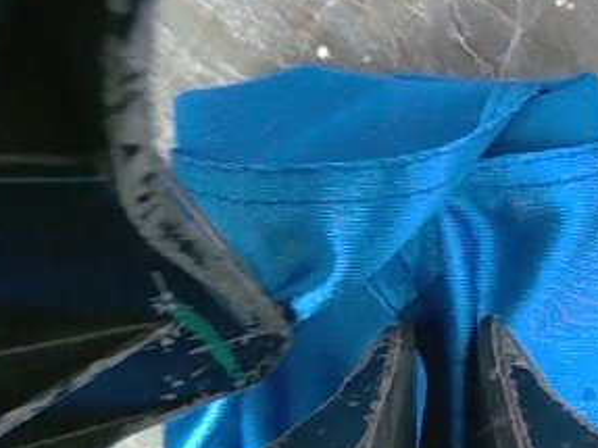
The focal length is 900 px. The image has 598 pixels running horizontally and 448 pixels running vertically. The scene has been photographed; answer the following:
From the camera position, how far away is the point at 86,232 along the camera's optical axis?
0.303 ft

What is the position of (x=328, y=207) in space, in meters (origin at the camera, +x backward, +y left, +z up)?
(-0.136, -0.005, 0.002)

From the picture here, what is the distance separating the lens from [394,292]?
146mm

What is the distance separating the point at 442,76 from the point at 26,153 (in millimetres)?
118

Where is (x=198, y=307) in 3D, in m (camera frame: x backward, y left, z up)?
(-0.117, 0.012, -0.011)

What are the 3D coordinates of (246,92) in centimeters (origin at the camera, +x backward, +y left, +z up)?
(-16.4, 0.8, 2.3)

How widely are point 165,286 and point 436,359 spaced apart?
55 mm

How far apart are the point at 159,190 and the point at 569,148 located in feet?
0.302

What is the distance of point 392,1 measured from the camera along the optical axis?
0.176 meters

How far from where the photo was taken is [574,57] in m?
0.167

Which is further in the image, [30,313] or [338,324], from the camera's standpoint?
[338,324]

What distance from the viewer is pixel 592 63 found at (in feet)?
0.545

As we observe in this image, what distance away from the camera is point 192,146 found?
159 mm

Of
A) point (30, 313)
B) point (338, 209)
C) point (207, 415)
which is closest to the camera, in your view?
point (30, 313)

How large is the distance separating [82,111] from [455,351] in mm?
95

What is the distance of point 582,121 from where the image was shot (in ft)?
0.500

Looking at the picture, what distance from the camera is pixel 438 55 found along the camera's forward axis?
0.173 meters

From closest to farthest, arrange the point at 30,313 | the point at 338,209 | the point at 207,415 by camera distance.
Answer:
the point at 30,313 < the point at 338,209 < the point at 207,415

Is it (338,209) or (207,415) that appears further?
(207,415)

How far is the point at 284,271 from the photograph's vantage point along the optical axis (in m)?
0.140

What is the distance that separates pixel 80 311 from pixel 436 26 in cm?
9.8

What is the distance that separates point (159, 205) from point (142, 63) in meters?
0.022

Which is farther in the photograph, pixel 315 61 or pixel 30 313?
pixel 315 61
